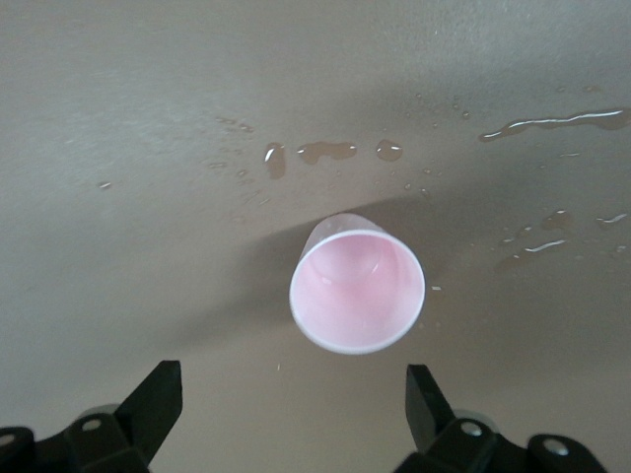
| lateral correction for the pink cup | Right |
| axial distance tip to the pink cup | 0.141 m |
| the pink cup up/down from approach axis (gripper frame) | 0.018 m up |
